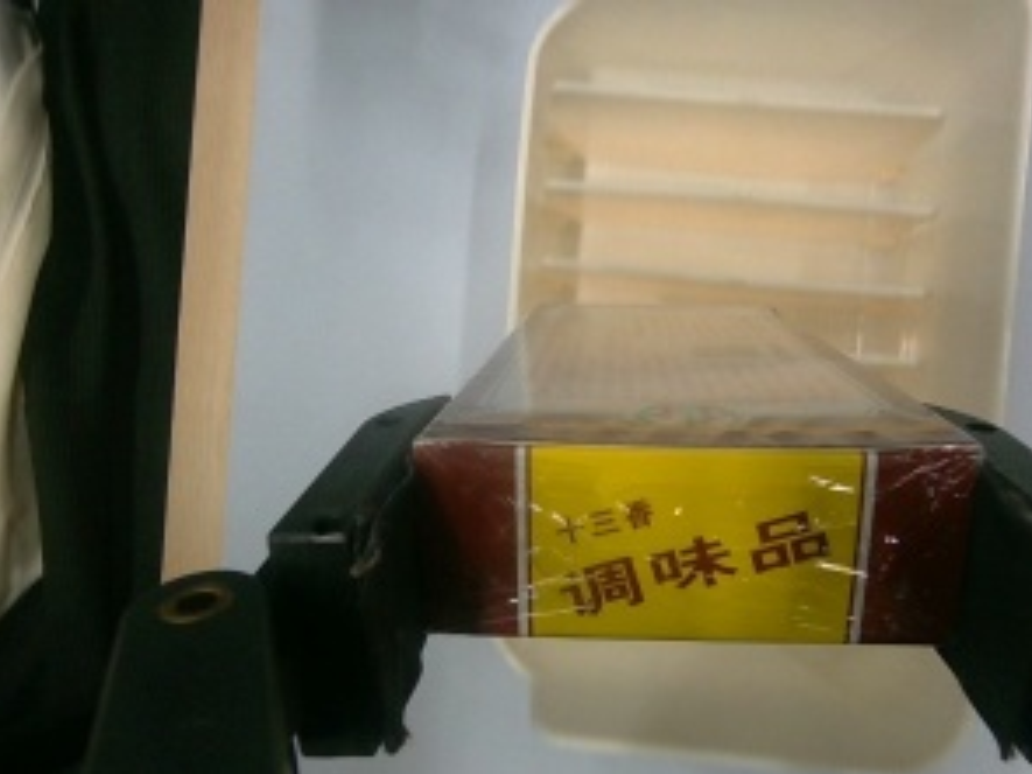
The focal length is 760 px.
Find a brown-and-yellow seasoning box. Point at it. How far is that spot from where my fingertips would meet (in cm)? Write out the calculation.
Where the fingertips would meet: pixel (657, 464), depth ≈ 11.2 cm
Brown-and-yellow seasoning box: pixel (694, 485), depth ≈ 7.8 cm
Forward = object depth - fingertip depth = 7.8 - 11.2 = -3.4 cm
Right of the fingertips ≈ 0.1 cm
Down from the fingertips ≈ 0.0 cm
Straight-line distance = sqrt(forward^2 + right^2 + down^2) = sqrt((-3.4)^2 + 0.1^2 + 0.0^2) = 3.4 cm
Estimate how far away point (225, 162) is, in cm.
30.9
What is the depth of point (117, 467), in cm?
34.5
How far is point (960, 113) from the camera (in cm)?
22.9
